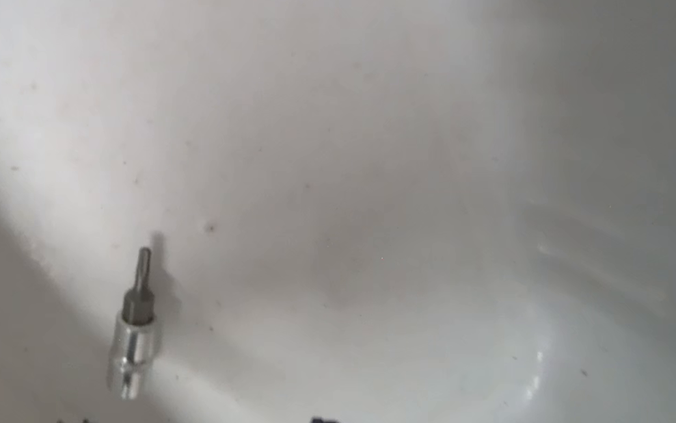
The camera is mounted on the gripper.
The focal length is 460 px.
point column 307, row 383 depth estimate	5.1 inches
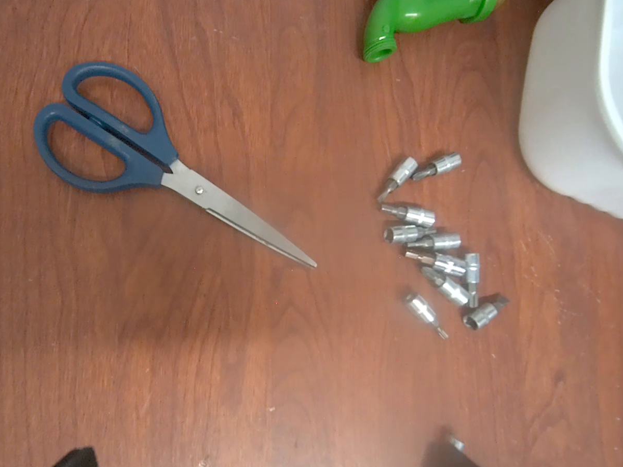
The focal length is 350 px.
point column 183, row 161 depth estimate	7.7 inches
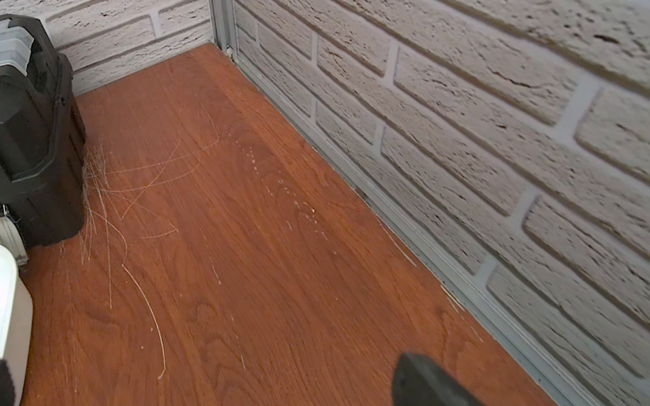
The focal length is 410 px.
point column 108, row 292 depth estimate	14.5 inches
